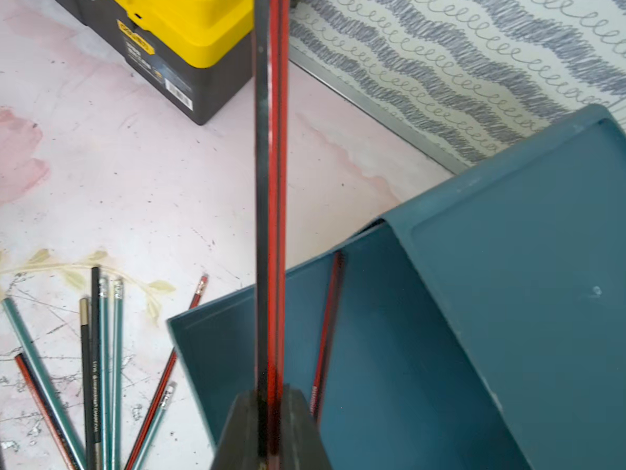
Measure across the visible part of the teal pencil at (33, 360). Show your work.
Physical size ≈ 16.8 cm
Edge pixels: (4, 299), (86, 469)
Size in pixels = √((86 − 4)² + (469 − 299)²) = 189 px
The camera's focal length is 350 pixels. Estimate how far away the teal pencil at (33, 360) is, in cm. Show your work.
Distance from the camera = focal length × physical size ÷ size in pixels = 350 × 16.8 ÷ 189 = 31.1 cm
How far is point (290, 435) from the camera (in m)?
0.075
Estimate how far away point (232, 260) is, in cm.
40.5
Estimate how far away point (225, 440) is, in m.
0.074
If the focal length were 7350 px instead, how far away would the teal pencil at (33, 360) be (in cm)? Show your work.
Distance from the camera = focal length × physical size ÷ size in pixels = 7350 × 16.8 ÷ 189 = 653.3 cm
